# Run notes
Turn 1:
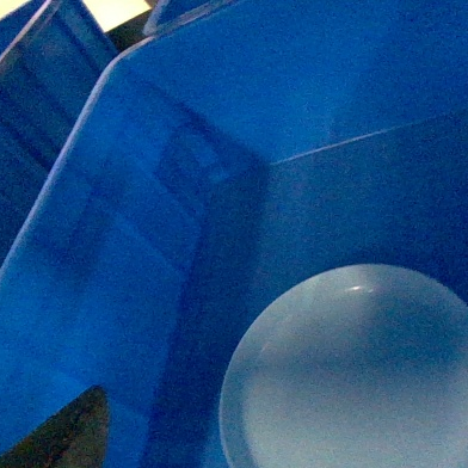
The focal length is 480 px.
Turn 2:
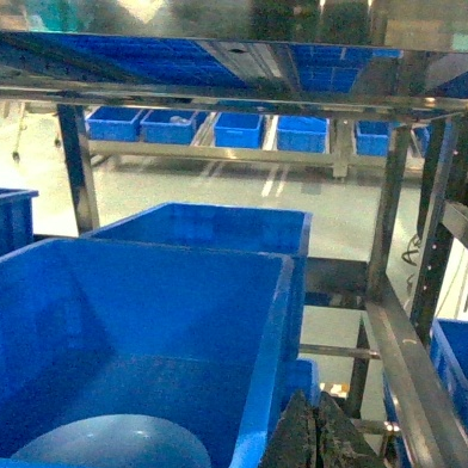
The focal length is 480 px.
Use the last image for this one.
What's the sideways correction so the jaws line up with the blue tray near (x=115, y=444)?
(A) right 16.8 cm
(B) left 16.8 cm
B
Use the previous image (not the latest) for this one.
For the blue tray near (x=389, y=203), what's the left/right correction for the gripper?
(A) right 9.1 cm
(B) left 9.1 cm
A
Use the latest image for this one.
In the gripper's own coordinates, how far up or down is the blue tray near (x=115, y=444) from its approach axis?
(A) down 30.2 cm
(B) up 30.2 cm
A
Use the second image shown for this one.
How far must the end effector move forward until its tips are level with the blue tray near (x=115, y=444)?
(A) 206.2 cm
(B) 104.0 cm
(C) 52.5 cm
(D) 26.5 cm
D
